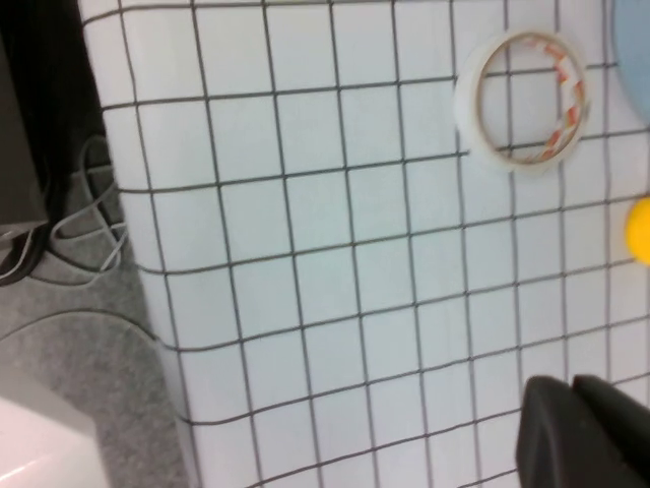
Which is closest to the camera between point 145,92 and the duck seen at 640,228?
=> Point 145,92
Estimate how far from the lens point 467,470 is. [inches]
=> Approx. 17.8 in
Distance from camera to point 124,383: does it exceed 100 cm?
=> Yes
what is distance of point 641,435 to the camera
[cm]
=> Approx. 9.0 cm
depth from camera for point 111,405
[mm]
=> Approx. 1263 mm
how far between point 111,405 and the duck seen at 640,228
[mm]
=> Approx. 1098 mm
